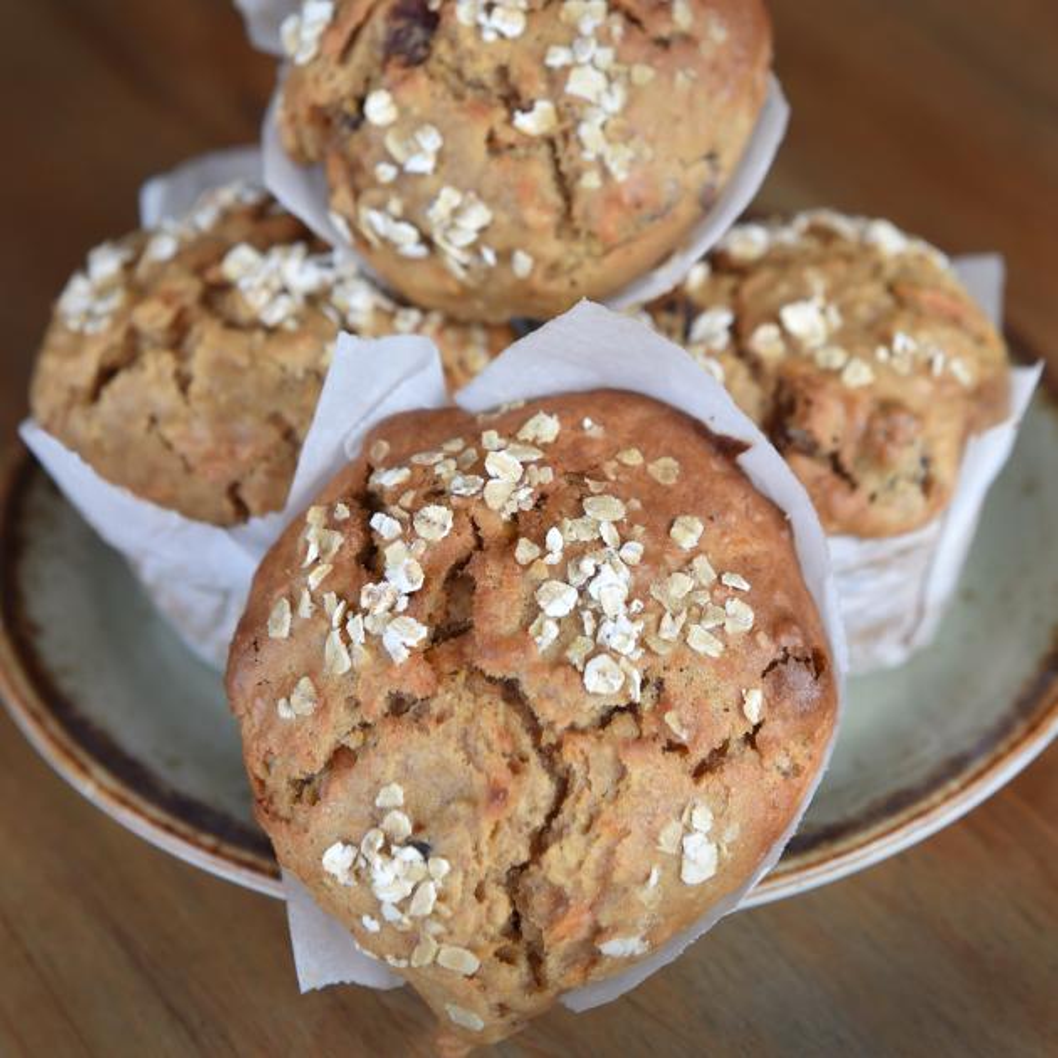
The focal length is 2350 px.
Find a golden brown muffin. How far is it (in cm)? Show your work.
Pixel: (215, 355)
Edges: (34, 412), (508, 328)
Span in pixels = √((508 - 34)² + (412 - 328)²) = 481 px
True span ≈ 7.3 cm
Distance from the camera = focal length · true span / span in pixels = 2350 · 7.3 / 481 = 35.7 cm
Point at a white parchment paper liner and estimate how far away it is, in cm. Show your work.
Pixel: (593, 368)
Edges: (397, 983), (659, 338)
Span in pixels = √((659 - 397)² + (983 - 338)²) = 696 px
True span ≈ 9.6 cm
Distance from the camera = focal length · true span / span in pixels = 2350 · 9.6 / 696 = 32.4 cm
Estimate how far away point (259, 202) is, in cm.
38.2
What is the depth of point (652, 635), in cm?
30.2
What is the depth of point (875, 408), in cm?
34.8
